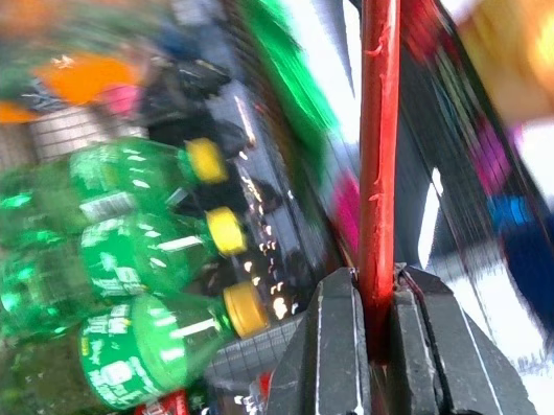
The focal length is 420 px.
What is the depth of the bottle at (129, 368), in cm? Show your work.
True size ~ 5.5 cm
Opposite edges: (106, 310), (143, 402)
Size in the image = sqrt((143 - 106)**2 + (402 - 310)**2) = 99 px
Distance from the camera = focal length * true size / size in the image = 420 * 5.5 / 99 = 23.3 cm
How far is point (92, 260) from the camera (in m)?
0.253
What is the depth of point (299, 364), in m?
0.069
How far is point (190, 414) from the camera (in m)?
0.239
